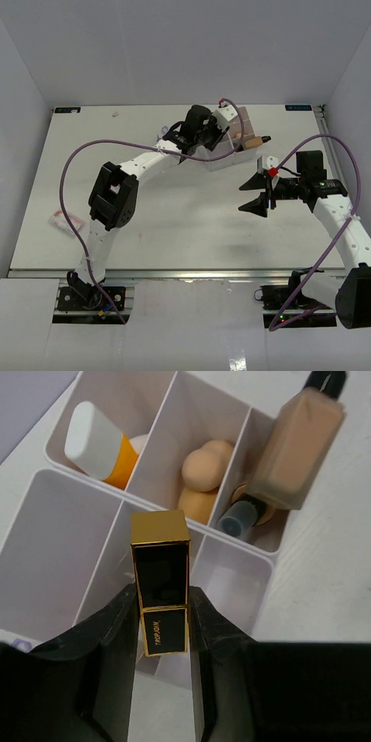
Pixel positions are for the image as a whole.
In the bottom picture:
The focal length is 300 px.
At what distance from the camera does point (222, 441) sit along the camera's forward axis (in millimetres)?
244

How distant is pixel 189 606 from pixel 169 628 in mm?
28

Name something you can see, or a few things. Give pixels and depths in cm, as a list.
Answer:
- white plastic four-compartment box (28, 565): 18.2 cm

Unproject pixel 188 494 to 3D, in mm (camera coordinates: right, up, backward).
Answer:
(2, 50, -250)

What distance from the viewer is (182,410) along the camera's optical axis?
217mm

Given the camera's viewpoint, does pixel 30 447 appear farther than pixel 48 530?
Yes

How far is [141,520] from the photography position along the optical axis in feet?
0.407

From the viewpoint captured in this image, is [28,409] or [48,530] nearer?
[48,530]

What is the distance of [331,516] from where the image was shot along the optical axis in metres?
0.274

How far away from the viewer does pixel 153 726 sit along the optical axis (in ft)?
0.845

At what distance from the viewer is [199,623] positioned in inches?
3.78

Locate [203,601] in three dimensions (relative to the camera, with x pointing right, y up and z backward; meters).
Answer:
(0.007, -0.018, -0.119)

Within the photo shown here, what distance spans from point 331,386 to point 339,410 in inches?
0.65

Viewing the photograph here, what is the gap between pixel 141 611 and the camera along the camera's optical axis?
13.4 centimetres

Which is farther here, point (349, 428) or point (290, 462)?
point (349, 428)

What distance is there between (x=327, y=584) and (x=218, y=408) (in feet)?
0.552

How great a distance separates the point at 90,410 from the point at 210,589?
17.2 cm

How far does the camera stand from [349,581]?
10.21 inches
